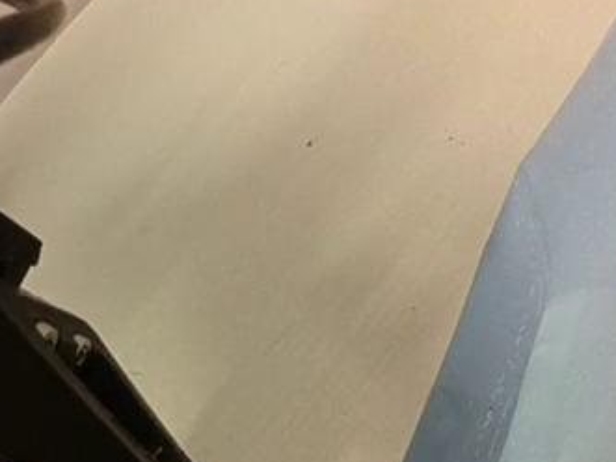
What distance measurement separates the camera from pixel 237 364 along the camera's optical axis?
224 millimetres

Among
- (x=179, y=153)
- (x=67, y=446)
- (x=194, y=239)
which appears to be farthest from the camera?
(x=179, y=153)

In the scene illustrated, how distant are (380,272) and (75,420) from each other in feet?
0.468

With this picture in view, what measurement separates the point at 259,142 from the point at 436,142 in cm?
8.5

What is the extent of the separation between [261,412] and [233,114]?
154 mm

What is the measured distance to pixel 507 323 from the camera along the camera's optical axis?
0.106 metres

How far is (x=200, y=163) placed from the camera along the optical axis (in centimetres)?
30.0

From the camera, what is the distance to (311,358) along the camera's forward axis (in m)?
0.210

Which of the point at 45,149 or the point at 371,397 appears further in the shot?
the point at 45,149

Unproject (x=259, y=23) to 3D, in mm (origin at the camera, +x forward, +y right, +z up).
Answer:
(341, -24, 114)

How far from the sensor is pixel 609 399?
0.222 ft

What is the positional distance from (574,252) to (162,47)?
34.6 cm

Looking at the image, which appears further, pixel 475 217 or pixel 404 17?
pixel 404 17

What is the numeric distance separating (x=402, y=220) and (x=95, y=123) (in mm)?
232

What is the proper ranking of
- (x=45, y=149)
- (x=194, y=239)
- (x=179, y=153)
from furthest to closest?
1. (x=45, y=149)
2. (x=179, y=153)
3. (x=194, y=239)

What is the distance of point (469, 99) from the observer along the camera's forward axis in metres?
0.237

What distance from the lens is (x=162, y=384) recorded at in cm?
23.6

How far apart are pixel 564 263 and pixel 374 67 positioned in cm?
20.2

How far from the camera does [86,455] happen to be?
8.5 centimetres

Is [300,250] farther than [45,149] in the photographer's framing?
No

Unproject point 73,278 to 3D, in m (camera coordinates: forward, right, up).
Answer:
(0.304, -0.116, -0.022)

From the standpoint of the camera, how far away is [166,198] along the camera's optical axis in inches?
11.74

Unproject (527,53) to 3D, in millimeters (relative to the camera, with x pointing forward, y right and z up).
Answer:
(236, 86, 70)
